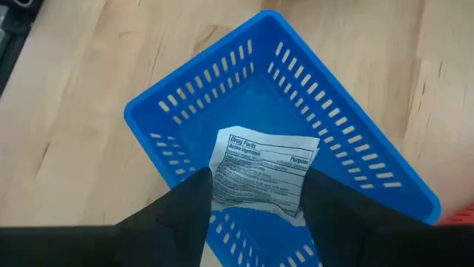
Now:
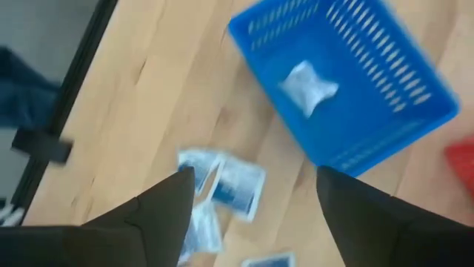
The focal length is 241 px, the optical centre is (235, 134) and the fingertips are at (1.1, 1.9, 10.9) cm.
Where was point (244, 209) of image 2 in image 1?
out of view
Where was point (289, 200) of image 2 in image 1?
out of view
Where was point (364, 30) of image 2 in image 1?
[311, 96]
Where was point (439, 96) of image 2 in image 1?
[412, 188]
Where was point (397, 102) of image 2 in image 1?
[363, 180]
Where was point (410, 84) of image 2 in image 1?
[375, 166]
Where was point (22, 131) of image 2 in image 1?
out of view
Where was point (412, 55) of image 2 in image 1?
[371, 136]
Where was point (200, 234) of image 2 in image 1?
out of view
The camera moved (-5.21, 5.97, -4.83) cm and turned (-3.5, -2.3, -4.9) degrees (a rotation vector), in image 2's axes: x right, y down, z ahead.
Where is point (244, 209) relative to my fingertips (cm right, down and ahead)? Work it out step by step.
Same point in image 1: out of view, so can't triangulate
Estimated depth ≈ 22.2 cm
Right of the camera = (x - centre x) * depth / focal length = (244 - 235) * 22.2 / 241 = 0.8 cm
Down from the camera = (y - centre y) * depth / focal length = (209 - 134) * 22.2 / 241 = 6.9 cm
Offset = (right, down, depth) - fingertips = (0.8, 6.9, 22.2) - (1.1, 1.9, 10.9) = (-0.3, 5.0, 11.3) cm
Between the fingers? no
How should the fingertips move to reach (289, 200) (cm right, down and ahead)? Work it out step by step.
Same point in image 1: out of view, so can't triangulate
Estimated depth ≈ 22.9 cm
Right of the camera = (x - centre x) * depth / focal length = (289 - 235) * 22.9 / 241 = 5.1 cm
Down from the camera = (y - centre y) * depth / focal length = (200 - 134) * 22.9 / 241 = 6.3 cm
Offset = (right, down, depth) - fingertips = (5.1, 6.3, 22.9) - (1.1, 1.9, 10.9) = (4.0, 4.4, 12.0) cm
Between the fingers? no
